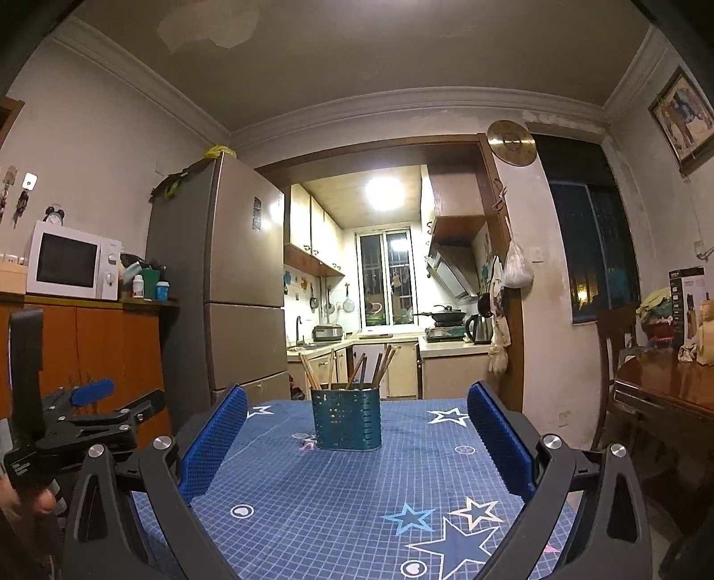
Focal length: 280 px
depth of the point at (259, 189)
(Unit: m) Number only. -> 1.295
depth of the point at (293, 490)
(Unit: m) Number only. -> 0.373
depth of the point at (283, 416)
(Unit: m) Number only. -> 0.783
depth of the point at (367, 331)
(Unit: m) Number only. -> 3.785
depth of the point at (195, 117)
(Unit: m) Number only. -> 1.392
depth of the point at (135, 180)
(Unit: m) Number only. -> 1.061
